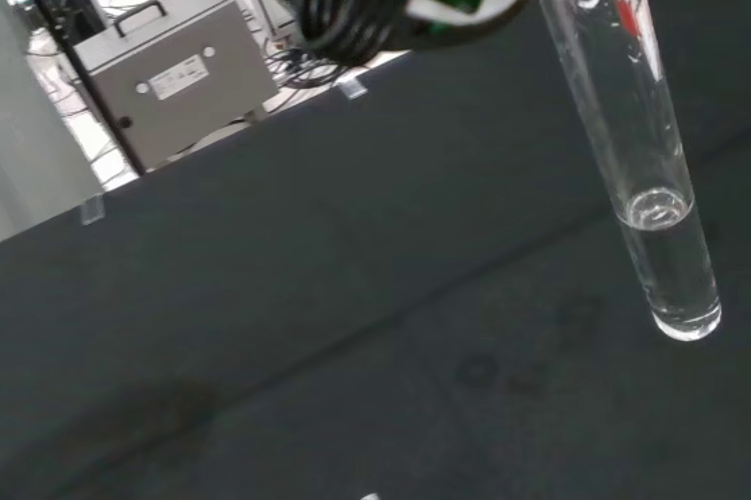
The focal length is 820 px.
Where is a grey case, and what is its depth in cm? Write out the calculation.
Position in the image: (178, 77)
Edges: (146, 9), (214, 130)
Apparent size = sqrt((214 - 146)**2 + (130 - 9)**2) = 139 px
Physical size ~ 35.4 cm
Distance from the camera = focal length * physical size / apparent size = 820 * 35.4 / 139 = 208.8 cm
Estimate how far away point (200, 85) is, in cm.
209.9
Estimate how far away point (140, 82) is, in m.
2.009
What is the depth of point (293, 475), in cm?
47.7
